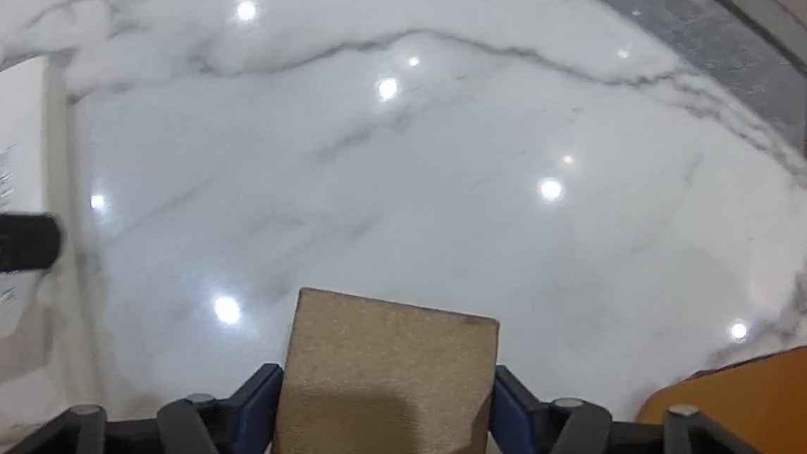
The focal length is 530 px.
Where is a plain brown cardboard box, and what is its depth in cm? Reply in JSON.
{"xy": [388, 397], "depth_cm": 11.7}
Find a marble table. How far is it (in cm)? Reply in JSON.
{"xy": [395, 144], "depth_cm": 21.0}
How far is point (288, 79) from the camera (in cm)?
21.7
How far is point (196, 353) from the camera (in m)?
0.174
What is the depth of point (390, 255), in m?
0.194
